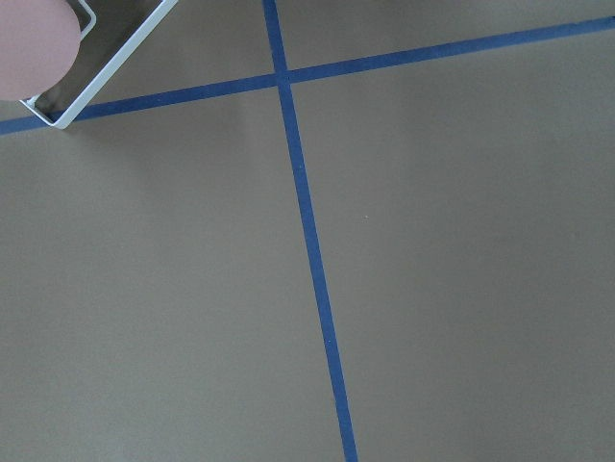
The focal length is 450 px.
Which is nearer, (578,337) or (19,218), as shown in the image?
(19,218)

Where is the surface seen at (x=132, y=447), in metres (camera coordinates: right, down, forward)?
(-0.137, 0.166, 0.348)

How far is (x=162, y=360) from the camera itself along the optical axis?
0.346m

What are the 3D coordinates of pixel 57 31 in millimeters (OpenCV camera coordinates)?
(-144, -116, 256)

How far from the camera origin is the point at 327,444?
0.354 meters

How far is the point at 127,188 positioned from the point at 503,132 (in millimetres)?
293

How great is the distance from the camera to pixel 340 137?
34.5 centimetres

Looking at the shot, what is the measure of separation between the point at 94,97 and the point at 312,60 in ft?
0.548

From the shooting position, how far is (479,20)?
1.132ft

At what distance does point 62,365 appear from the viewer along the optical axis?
0.343 m

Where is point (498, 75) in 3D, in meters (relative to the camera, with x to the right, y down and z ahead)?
(0.148, -0.123, 0.347)

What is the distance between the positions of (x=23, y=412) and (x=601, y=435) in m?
0.461

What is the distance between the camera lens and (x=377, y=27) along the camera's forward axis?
0.342m

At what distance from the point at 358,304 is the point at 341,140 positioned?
0.129 m

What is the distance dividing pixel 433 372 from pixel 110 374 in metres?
0.253

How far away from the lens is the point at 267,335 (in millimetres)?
349

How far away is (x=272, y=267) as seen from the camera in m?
0.347

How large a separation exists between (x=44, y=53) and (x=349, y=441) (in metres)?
0.340

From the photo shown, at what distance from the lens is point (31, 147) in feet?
1.100
